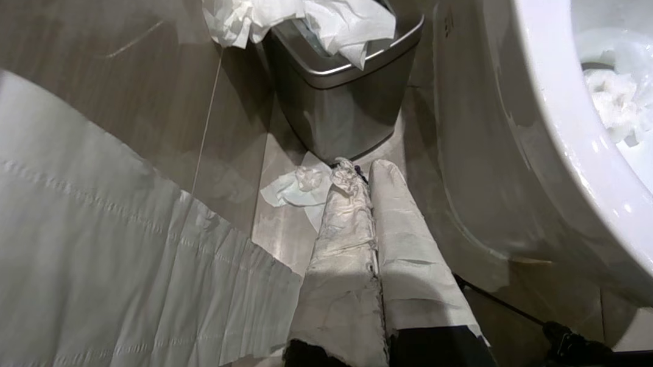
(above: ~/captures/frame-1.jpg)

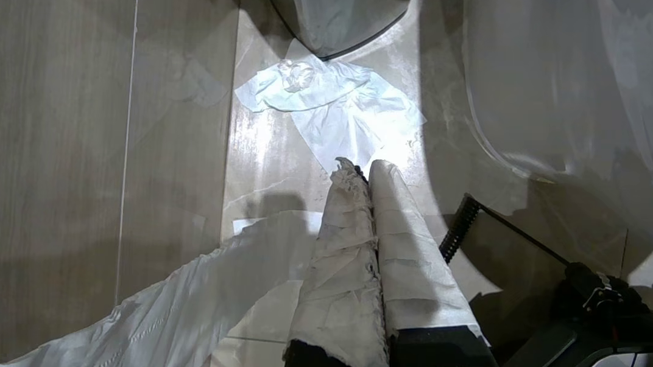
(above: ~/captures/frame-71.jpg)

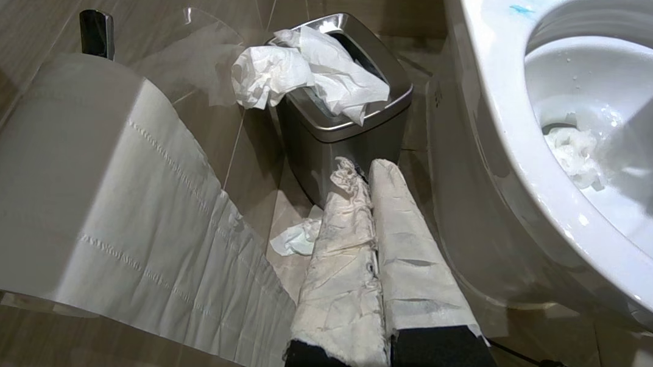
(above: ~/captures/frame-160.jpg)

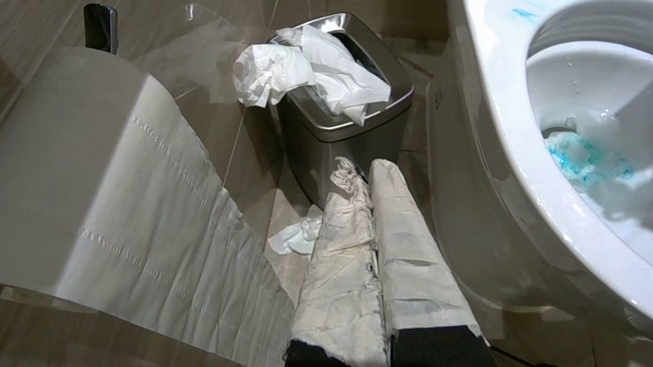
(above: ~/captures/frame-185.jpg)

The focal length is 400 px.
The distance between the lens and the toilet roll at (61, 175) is 13 centimeters.
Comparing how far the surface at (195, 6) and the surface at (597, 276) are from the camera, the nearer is the surface at (597, 276).
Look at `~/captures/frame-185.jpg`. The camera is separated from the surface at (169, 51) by 34 centimeters.
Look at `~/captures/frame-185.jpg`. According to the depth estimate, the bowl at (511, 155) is 36 centimeters from the camera.
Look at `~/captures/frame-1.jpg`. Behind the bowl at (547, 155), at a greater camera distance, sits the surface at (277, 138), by 43 centimeters.
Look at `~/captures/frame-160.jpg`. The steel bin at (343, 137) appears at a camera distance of 53 centimeters.
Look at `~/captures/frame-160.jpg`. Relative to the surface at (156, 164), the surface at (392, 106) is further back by 36 centimeters.
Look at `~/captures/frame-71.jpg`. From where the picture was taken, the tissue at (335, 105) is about 55 centimeters away.
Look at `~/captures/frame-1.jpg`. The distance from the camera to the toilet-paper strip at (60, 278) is 11 centimeters.
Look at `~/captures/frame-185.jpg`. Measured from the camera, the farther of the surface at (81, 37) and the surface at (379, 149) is the surface at (379, 149).
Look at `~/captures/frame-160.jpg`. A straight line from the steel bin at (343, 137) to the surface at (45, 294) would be 43 centimeters long.
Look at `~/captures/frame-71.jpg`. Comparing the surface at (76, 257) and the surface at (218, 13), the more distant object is the surface at (218, 13).
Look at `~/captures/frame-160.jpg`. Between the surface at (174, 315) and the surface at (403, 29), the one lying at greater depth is the surface at (403, 29).
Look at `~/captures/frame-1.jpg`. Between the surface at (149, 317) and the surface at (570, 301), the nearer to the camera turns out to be the surface at (149, 317).
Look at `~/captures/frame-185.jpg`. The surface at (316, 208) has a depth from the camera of 77 centimeters.
